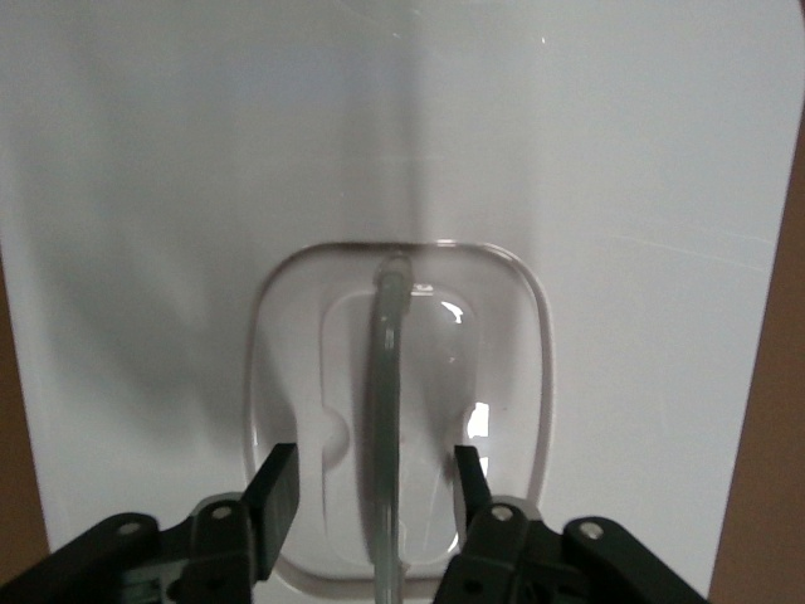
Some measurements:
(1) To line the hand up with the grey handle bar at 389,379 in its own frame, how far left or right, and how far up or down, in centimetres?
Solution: 0.4 centimetres to the right and 3.6 centimetres up.
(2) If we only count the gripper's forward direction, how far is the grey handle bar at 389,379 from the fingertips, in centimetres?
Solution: Approximately 1.0 centimetres.
